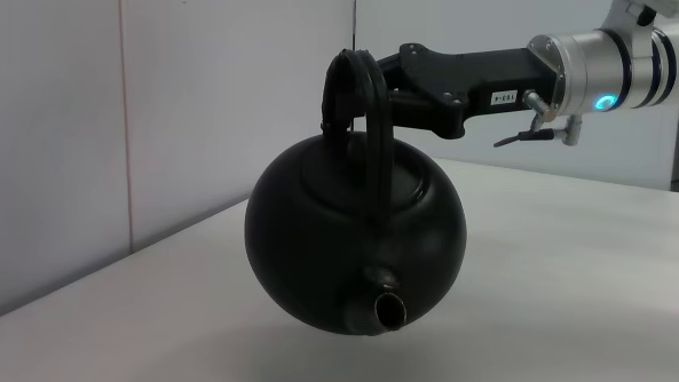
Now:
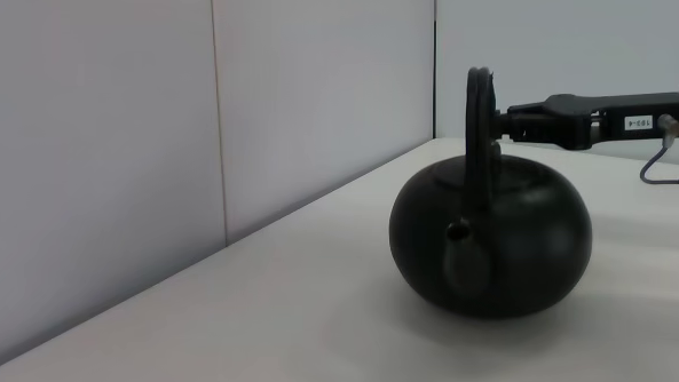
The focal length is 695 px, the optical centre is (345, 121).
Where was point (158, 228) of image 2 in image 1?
[56, 233]
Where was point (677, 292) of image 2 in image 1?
[567, 299]
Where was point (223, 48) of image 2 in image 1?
[132, 51]
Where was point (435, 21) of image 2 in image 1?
[355, 33]
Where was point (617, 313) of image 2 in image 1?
[509, 319]
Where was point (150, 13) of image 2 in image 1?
[53, 11]
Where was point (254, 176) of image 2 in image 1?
[163, 182]
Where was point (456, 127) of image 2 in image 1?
hidden
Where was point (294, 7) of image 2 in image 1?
[210, 13]
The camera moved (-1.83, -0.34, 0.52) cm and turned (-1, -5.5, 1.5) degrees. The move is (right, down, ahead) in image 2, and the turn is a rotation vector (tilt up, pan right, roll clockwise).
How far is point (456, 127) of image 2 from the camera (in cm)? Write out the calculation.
In image 1: hidden, so can't triangulate
Depth by eye ≈ 94.7 cm
